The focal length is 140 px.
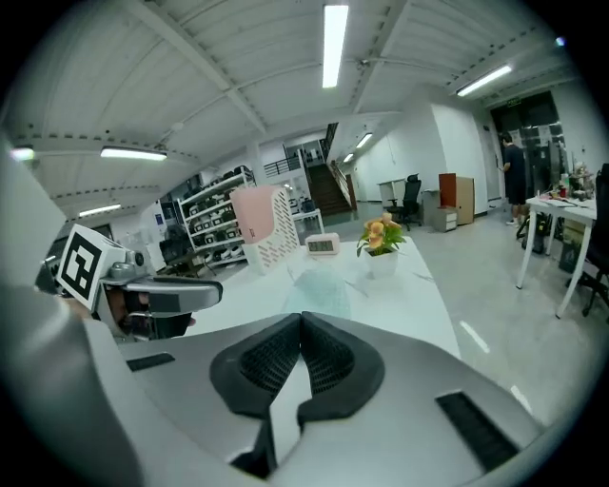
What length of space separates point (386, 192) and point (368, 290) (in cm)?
409.4

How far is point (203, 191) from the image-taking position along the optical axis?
270.7cm

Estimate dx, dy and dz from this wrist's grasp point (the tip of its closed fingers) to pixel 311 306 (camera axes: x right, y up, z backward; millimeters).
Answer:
(24, -73, -153)

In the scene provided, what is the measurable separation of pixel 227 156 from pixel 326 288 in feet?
13.233

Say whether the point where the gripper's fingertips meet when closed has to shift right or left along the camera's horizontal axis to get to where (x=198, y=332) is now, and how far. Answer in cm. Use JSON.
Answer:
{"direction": "left", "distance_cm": 25.3}

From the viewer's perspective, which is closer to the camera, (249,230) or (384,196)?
(249,230)

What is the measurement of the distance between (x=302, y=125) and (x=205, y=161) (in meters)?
2.527

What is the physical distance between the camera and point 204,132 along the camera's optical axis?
6.761 feet

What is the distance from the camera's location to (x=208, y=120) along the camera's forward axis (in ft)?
5.855

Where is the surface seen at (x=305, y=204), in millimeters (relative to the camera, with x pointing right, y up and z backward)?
(60, 681, -2688)

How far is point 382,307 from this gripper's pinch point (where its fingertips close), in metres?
0.221

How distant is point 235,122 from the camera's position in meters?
2.145

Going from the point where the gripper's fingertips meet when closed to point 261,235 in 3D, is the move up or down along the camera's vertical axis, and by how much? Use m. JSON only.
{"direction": "up", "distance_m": 0.072}

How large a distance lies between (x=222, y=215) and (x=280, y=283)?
3.121 metres

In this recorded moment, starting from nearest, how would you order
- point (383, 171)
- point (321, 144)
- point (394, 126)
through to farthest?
point (394, 126) → point (383, 171) → point (321, 144)

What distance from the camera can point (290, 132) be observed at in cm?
268.5

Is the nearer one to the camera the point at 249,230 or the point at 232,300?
the point at 232,300

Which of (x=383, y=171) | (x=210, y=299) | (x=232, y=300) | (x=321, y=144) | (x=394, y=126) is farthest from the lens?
(x=321, y=144)

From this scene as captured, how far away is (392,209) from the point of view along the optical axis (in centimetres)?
278.7

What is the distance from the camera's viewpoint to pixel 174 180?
3034 mm

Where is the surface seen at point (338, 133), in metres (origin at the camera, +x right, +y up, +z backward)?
(1.055, 3.182, -3.625)

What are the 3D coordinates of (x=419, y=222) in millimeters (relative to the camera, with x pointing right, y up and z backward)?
(2364, 377, -2439)

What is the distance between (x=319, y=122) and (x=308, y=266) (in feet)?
11.095

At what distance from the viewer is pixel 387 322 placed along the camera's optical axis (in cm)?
20.4

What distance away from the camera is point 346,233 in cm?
307.5

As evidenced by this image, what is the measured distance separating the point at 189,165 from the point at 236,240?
7.560ft

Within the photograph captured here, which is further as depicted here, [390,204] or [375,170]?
[375,170]
